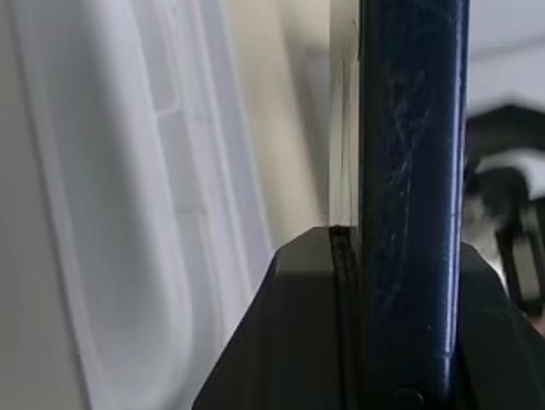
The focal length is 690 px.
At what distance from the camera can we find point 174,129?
201 mm

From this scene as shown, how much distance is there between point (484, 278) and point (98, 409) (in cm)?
9.7

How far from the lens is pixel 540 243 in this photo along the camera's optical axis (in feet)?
0.775

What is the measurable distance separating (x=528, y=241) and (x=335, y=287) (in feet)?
0.596

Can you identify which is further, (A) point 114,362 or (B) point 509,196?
(B) point 509,196

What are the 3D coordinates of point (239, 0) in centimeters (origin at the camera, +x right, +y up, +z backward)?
(-1.3, 7.9, -26.5)

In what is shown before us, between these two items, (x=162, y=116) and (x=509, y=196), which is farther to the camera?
(x=509, y=196)

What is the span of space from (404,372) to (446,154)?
0.067 feet

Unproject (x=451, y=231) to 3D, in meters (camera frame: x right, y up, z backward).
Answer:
(0.017, -0.002, -0.063)

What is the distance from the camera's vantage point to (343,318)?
0.236 ft

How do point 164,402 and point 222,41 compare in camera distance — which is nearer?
point 164,402

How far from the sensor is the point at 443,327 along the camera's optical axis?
0.063 m

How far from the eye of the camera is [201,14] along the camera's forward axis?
0.230m

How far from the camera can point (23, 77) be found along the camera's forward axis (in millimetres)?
143

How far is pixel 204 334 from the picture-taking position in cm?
19.8

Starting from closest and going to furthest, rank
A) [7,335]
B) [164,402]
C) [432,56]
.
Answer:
1. [432,56]
2. [7,335]
3. [164,402]

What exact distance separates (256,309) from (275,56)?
23.5 centimetres

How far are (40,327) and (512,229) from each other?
6.66 inches

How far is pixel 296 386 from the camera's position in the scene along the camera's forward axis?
0.064 m

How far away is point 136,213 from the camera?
17.7cm

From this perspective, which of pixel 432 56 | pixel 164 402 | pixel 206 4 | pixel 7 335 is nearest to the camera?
pixel 432 56

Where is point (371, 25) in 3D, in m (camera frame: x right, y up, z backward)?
(0.009, 0.017, -0.063)

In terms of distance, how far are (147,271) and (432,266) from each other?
0.403ft
